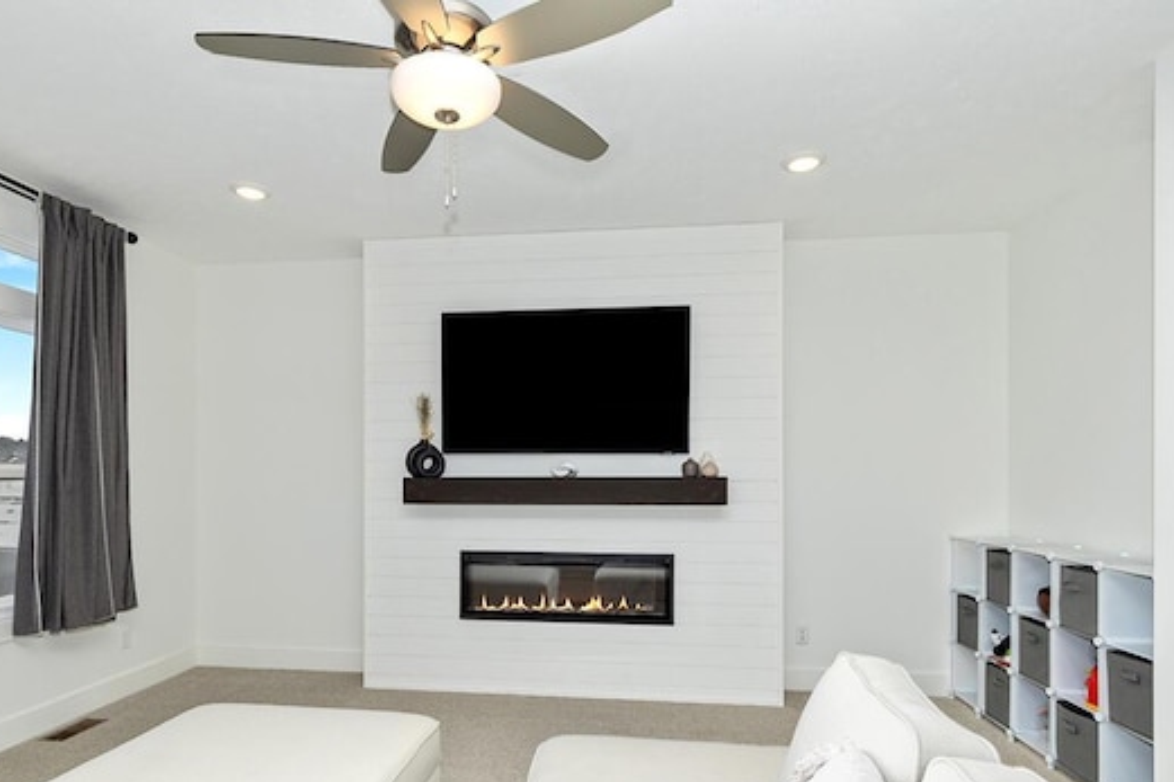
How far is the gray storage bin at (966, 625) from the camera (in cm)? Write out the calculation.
Endpoints: (966, 594), (966, 649)
True size: about 29.5 cm
Size in pixels = 649 - 594 = 55 px
Focal length: about 760 px
Depth = focal length * true size / size in pixels = 760 * 29.5 / 55 = 407.6 cm
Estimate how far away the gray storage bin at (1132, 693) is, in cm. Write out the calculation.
Endpoints: (1131, 652), (1131, 731)
True size: about 28.4 cm
Size in pixels = 731 - 652 = 79 px
Depth = focal length * true size / size in pixels = 760 * 28.4 / 79 = 273.2 cm
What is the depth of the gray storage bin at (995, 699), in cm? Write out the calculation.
Endpoints: (998, 663), (998, 724)
True size: about 29.9 cm
Size in pixels = 724 - 663 = 61 px
Depth = focal length * true size / size in pixels = 760 * 29.9 / 61 = 372.5 cm
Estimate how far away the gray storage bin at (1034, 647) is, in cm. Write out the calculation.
Endpoints: (1032, 617), (1032, 680)
True size: about 28.1 cm
Size in pixels = 680 - 617 = 63 px
Depth = focal length * true size / size in pixels = 760 * 28.1 / 63 = 339.0 cm
